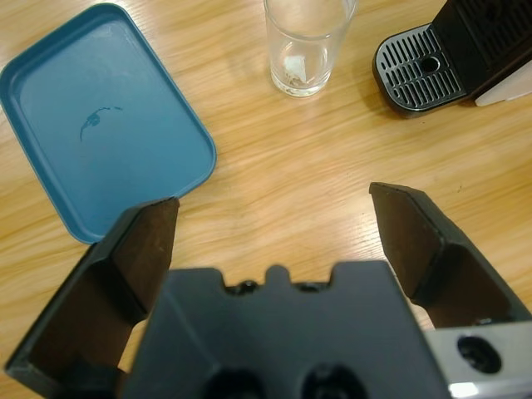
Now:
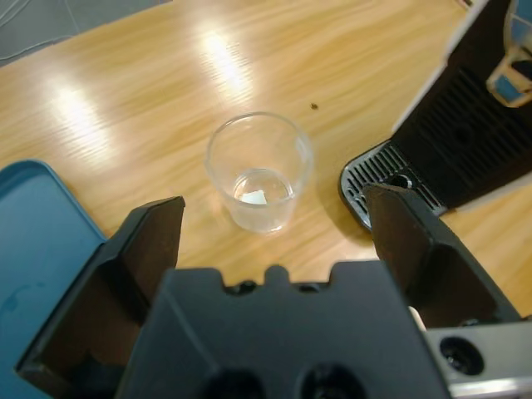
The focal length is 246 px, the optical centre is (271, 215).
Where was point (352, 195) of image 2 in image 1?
[384, 68]
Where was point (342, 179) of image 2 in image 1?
[377, 54]
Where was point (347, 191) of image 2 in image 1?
[380, 64]
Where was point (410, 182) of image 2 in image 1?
[439, 64]
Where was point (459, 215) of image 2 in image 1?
[478, 110]
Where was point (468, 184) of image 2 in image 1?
[489, 64]
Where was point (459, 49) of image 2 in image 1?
out of view
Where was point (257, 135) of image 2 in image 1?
out of view
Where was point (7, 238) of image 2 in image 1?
[87, 70]
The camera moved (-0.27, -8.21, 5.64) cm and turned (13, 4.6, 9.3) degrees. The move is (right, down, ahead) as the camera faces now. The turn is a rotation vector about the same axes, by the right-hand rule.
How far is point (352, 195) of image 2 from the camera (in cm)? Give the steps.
Match in image 1: (384, 68)
Lens distortion: small
With the camera's turn undone = (384, 68) rotated by (-13, -4.6, -9.3) degrees = (333, 126)
Shift in y = 126 − 195 = -69 px
Pixels from centre = 126 − 215 = -89 px
Depth = (focal length × move down − pixels from centre × move ahead) ÷ shift = (246 × (-8.21) − (-89) × 5.64) ÷ (-69) = (-2019.66 − (-501.96)) ÷ (-69) = -1517.7 ÷ (-69) = 22.0 cm
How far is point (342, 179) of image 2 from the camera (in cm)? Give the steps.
Match in image 1: (377, 54)
Lens distortion: small
With the camera's turn undone = (377, 54) rotated by (-13, -4.6, -9.3) degrees = (325, 116)
Shift in y = 116 − 179 = -63 px
Pixels from centre = 116 − 215 = -99 px
Depth = (focal length × move down − pixels from centre × move ahead) ÷ shift = (246 × (-8.21) − (-99) × 5.64) ÷ (-63) = (-2019.66 − (-558.36)) ÷ (-63) = -1461.3 ÷ (-63) = 23.2 cm
